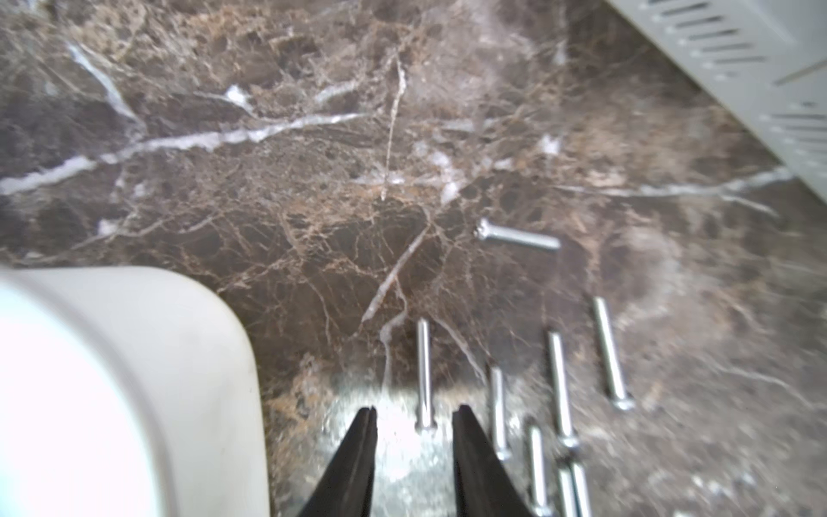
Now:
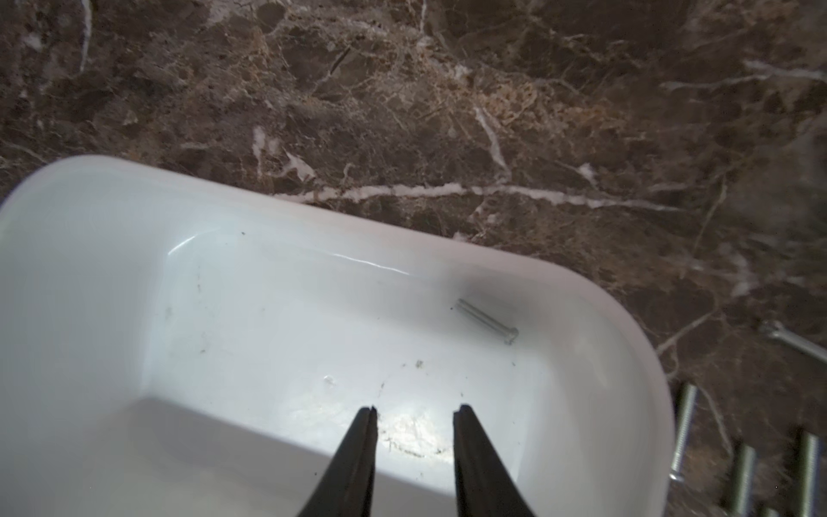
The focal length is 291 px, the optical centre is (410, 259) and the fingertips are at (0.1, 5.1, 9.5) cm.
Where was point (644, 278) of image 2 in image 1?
[342, 211]
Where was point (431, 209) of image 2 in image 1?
[58, 200]
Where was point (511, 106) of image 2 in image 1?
[117, 33]
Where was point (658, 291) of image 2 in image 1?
[362, 222]
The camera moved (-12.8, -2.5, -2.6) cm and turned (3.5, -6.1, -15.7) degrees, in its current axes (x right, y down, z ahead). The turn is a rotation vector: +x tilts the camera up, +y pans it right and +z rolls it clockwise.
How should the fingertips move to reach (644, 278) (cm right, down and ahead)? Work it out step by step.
Match in image 1: (342, 211)
Lens distortion: small
Corrected for the turn = (342, 211) rotated by (-3.5, 6.1, 15.7) degrees = (387, 218)
Parallax in x = 387 - 644 = -257 px
Pixels from centre = 387 - 410 = -23 px
Depth = (focal length * move right - pixels from centre * move ahead) / parallax = (291 * (-12.8) - (-23) * (-2.6)) / (-257) = (-3724.8 - 59.8) / (-257) = -3784.6 / (-257) = 14.7 cm
Right of the camera = (x - centre x) * depth / focal length = (644 - 410) * 14.7 / 291 = 11.8 cm
Down from the camera = (y - centre y) * depth / focal length = (278 - 259) * 14.7 / 291 = 1.0 cm
From the fingertips = (right, down, depth) - fingertips = (11.8, 1.0, 14.7) - (0.1, 5.1, 9.5) = (11.7, -4.1, 5.2) cm
If I closed now, would that point be between the fingertips? no
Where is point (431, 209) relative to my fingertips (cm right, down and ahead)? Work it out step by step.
Match in image 1: (58, 200)
Lens distortion: small
Corrected for the turn = (58, 200) rotated by (-3.5, 6.1, 15.7) degrees = (153, 146)
Parallax in x = 153 - 431 = -278 px
Pixels from centre = 153 - 410 = -257 px
Depth = (focal length * move right - pixels from centre * move ahead) / parallax = (291 * (-12.8) - (-257) * (-2.6)) / (-278) = (-3724.8 - 668.2) / (-278) = -4393 / (-278) = 15.8 cm
Right of the camera ~ 1.2 cm
Down from the camera ~ -2.5 cm
From the fingertips = (right, down, depth) - fingertips = (1.2, -2.5, 15.8) - (0.1, 5.1, 9.5) = (1.1, -7.6, 6.3) cm
If I closed now, would that point be between the fingertips? no
